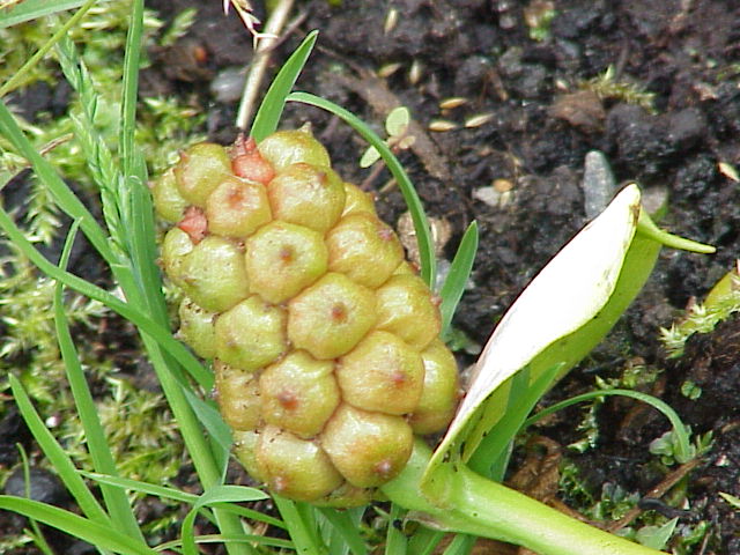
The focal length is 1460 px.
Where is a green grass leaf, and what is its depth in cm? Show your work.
Location: (394, 171)
Endpoints: (306, 93), (434, 280)
Size in pixels = √((434 - 306)² + (280 - 93)²) = 227 px
Real size ≈ 2.4 cm
Depth = focal length × real size / size in pixels = 1460 × 2.4 / 227 = 15.4 cm
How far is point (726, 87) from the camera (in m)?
0.191
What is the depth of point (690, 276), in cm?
18.1
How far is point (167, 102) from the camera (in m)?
0.205
